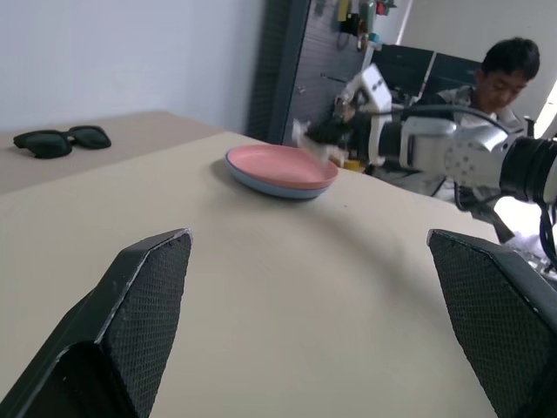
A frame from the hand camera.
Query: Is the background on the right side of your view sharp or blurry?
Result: The background on the right side looks somewhat blurry.
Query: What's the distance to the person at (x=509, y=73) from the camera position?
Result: roughly 0.958 m
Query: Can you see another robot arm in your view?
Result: Yes, another robot arm reaches in from the right side.
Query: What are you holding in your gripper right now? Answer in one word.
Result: Nothing
